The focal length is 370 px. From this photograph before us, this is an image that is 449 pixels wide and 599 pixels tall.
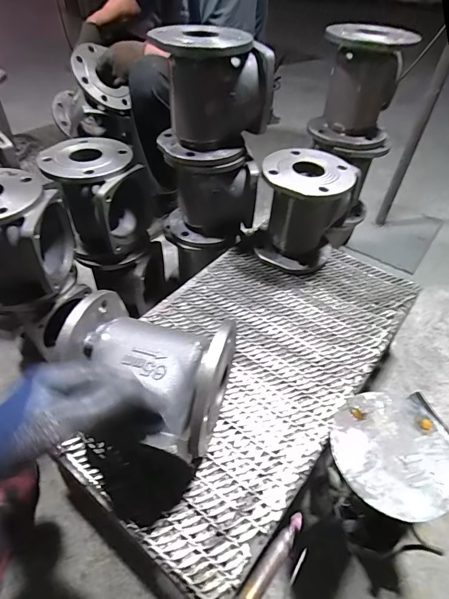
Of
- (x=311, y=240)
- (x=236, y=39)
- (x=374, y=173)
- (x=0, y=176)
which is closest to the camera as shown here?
(x=236, y=39)

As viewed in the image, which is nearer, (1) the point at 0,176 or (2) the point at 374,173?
(1) the point at 0,176

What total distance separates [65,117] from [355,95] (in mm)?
824

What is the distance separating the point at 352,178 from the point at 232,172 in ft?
0.76

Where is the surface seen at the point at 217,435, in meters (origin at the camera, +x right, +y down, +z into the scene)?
(-0.011, 0.202, 0.543)

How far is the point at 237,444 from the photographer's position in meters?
0.53

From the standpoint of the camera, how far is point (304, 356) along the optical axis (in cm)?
64.8

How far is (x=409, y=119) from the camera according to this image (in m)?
1.01

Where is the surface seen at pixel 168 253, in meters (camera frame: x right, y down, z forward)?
(-0.173, -0.142, 1.126)

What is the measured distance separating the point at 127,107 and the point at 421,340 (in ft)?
3.24

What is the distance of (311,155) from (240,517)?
63.5cm

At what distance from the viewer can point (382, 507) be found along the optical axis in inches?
17.36

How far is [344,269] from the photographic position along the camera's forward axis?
2.615ft

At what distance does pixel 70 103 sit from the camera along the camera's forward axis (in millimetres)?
1030

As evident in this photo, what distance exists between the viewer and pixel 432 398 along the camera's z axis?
81.3 cm

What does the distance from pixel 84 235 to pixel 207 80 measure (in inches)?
16.06

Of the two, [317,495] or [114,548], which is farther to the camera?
[317,495]

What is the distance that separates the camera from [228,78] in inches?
24.46

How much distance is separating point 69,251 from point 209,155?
0.34m

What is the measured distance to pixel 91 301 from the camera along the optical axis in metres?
0.48

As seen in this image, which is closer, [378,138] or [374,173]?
[378,138]

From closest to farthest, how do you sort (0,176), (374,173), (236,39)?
(236,39), (0,176), (374,173)

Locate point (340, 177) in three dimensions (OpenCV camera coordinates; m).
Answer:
(0.218, -0.229, 0.685)
